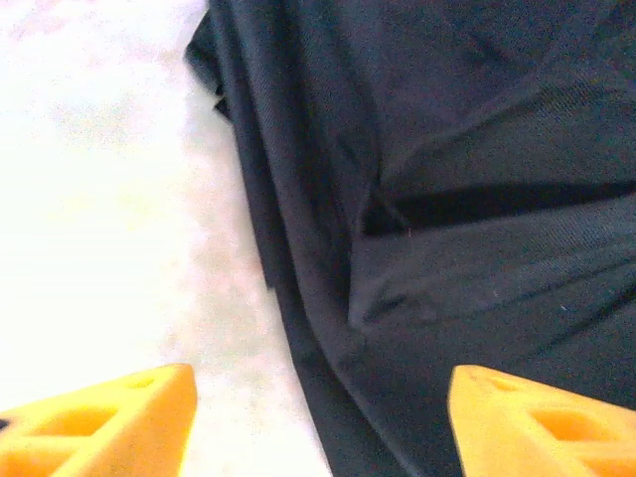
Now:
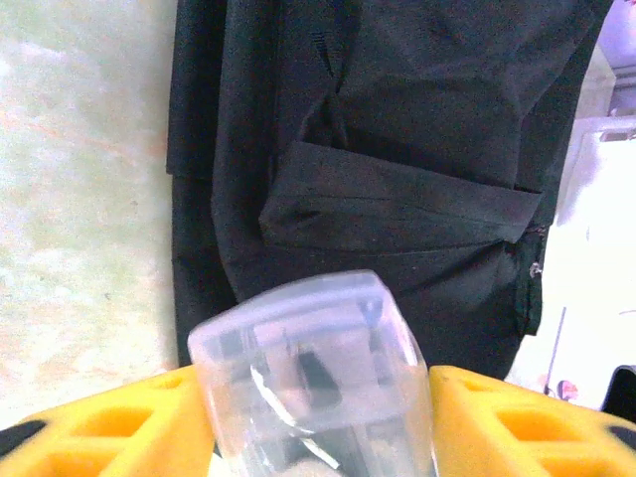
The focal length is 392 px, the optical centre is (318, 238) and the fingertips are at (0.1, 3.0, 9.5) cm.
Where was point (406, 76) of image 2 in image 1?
[447, 132]
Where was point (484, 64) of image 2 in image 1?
[550, 69]
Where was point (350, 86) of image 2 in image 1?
[390, 168]
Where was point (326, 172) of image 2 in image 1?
[392, 261]
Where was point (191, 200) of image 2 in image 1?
[293, 304]
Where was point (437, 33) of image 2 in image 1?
[479, 61]
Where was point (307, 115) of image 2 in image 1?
[359, 212]
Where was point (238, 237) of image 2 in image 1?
[336, 339]
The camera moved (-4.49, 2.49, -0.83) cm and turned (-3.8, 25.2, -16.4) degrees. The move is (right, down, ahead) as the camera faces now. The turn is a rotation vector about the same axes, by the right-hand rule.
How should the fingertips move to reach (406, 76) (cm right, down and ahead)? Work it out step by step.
Match in image 1: (447, 132)
Lens distortion: small
Corrected for the turn = (447, 132) rotated by (3.8, -25.2, 16.4) degrees = (300, 126)
Parallax in x = 300 - 406 = -106 px
Pixels from centre = 300 - 318 = -18 px
Depth = (focal length × move right - pixels from centre × move ahead) / parallax = (392 × (-4.49) - (-18) × (-0.83)) / (-106) = (-1760.08 - 14.94) / (-106) = -1775.02 / (-106) = 16.7 cm
Right of the camera = (x - centre x) × depth / focal length = (406 - 318) × 16.7 / 392 = 3.7 cm
Down from the camera = (y - centre y) × depth / focal length = (76 - 238) × 16.7 / 392 = -6.9 cm
Offset = (right, down, depth) - fingertips = (3.7, -6.9, 16.7) - (0.1, 3.0, 9.5) = (3.6, -9.9, 7.2) cm
Would the fingertips close on that exact spot? no
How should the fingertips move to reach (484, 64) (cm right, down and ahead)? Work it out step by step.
Match in image 1: (550, 69)
Lens distortion: small
Corrected for the turn = (550, 69) rotated by (3.8, -25.2, 16.4) degrees = (395, 108)
Parallax in x = 395 - 484 = -89 px
Pixels from centre = 395 - 318 = 77 px
Depth = (focal length × move right - pixels from centre × move ahead) / parallax = (392 × (-4.49) - 77 × (-0.83)) / (-89) = (-1760.08 - (-63.91)) / (-89) = -1696.17 / (-89) = 19.1 cm
Right of the camera ≈ 8.2 cm
Down from the camera ≈ -8.6 cm
Offset = (right, down, depth) - fingertips = (8.2, -8.6, 19.1) - (0.1, 3.0, 9.5) = (8.1, -11.6, 9.6) cm
Would the fingertips close on that exact spot? no
